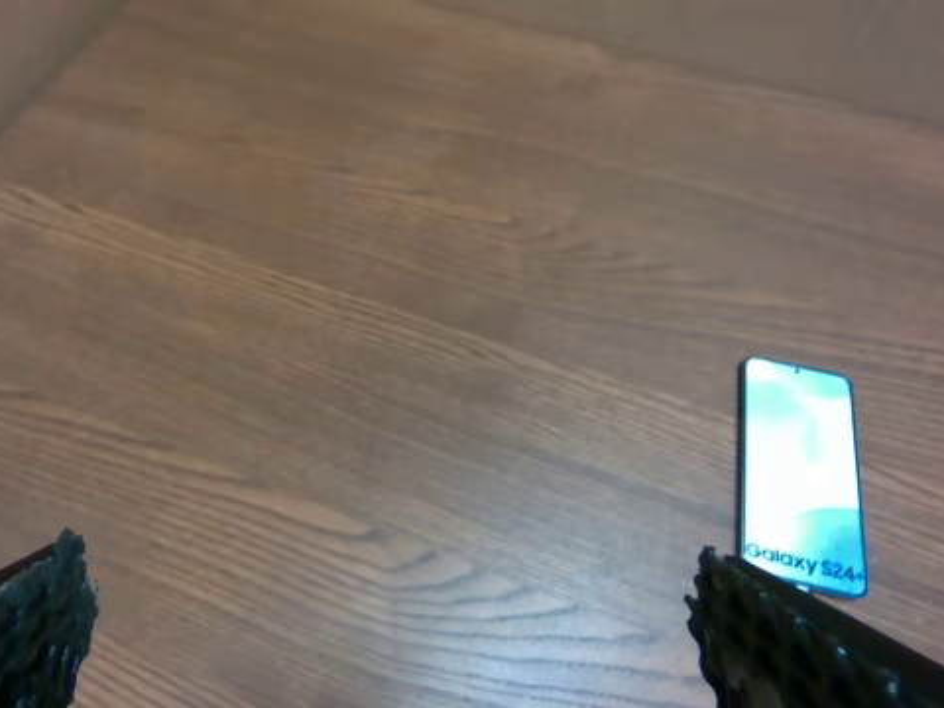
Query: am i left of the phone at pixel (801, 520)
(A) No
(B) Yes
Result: (B) Yes
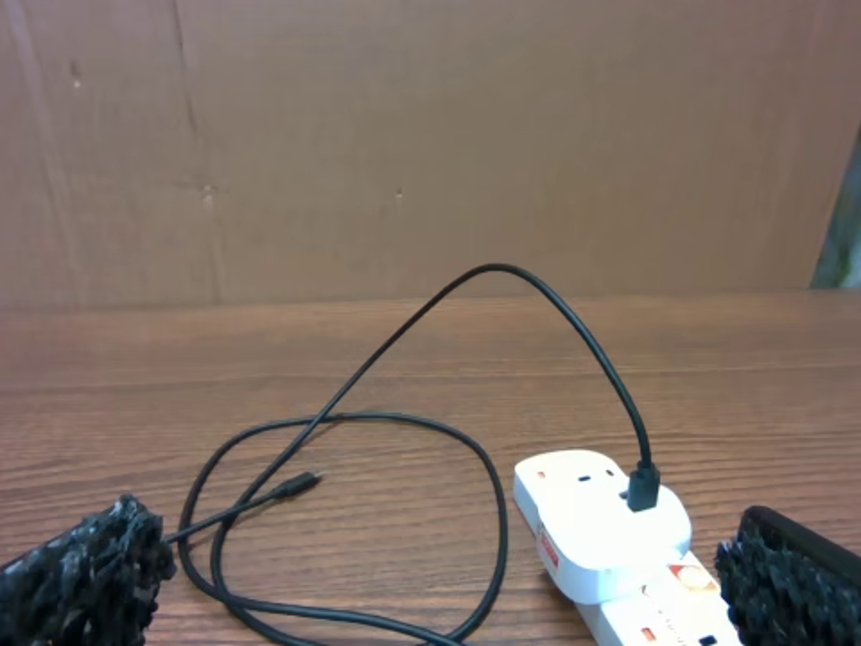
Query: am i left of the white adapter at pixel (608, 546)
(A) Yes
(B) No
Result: (A) Yes
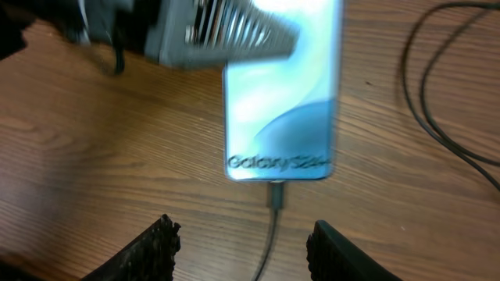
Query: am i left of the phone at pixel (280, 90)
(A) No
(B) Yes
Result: (B) Yes
